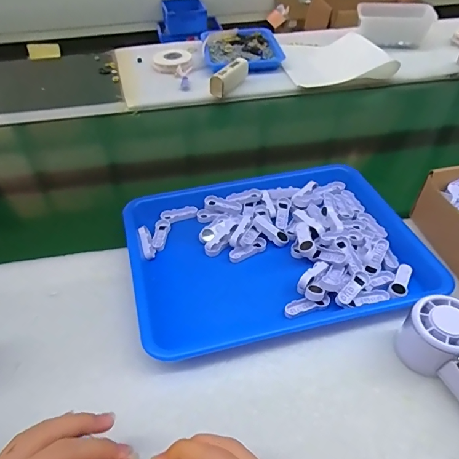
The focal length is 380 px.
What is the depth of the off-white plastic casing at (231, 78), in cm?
78.5
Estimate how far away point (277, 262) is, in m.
0.454
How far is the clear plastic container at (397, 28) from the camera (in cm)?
91.9
